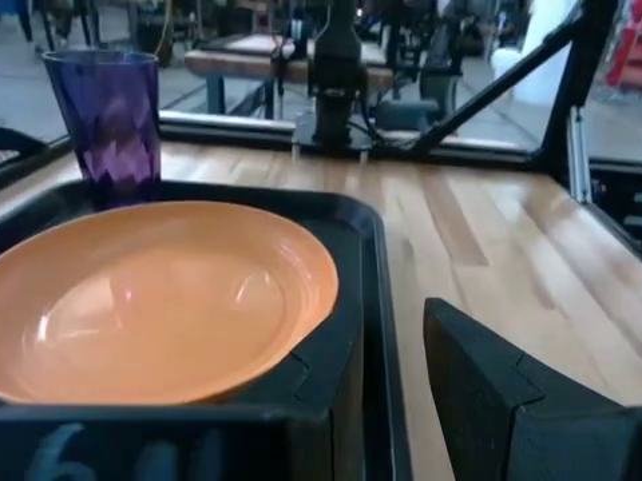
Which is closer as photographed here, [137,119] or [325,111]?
[137,119]

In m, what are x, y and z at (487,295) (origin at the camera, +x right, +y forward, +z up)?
(0.152, 0.383, -0.051)

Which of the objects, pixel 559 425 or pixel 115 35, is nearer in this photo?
pixel 559 425

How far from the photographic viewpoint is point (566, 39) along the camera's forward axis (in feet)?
1.944

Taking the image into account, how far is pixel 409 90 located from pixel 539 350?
193.2cm

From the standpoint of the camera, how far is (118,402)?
26.3 cm

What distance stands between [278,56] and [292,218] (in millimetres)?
1281

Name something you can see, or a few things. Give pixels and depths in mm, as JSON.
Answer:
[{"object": "cup", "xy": [106, 112], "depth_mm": 404}, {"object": "plate", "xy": [130, 314], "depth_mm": 334}]

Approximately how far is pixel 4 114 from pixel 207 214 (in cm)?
382.9

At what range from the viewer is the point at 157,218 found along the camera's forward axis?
0.423 m

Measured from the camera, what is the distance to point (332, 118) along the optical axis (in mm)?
677

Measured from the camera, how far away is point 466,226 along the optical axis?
507 mm

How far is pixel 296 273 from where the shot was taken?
1.235 ft

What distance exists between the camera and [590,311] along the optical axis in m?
0.367

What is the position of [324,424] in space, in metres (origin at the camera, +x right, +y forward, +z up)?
(0.000, 0.051, -0.022)

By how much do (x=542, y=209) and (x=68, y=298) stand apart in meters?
0.546

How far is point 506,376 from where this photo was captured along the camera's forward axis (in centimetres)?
6.4

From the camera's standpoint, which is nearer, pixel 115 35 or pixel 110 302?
pixel 110 302
